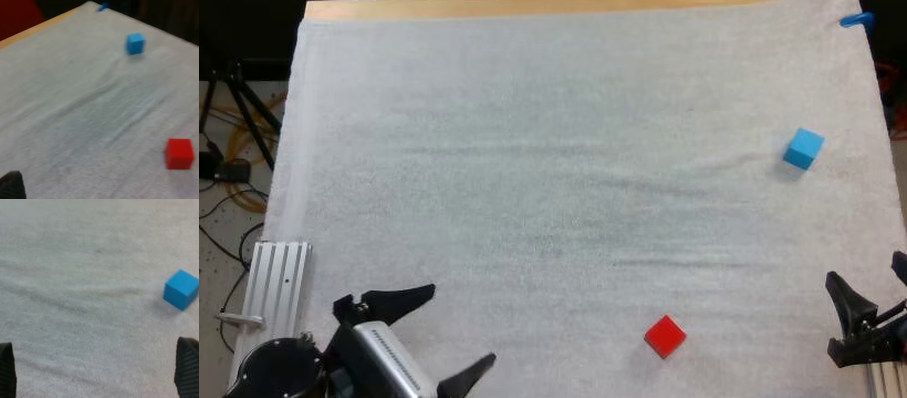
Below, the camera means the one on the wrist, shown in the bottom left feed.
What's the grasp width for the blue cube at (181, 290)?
Roughly 5.3cm.
